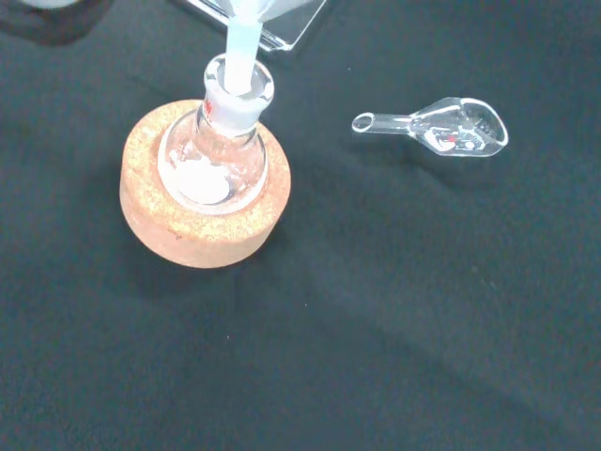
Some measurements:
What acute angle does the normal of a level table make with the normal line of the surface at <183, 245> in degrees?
87 deg
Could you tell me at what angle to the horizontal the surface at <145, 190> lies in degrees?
10 deg
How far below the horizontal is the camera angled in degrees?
57 deg
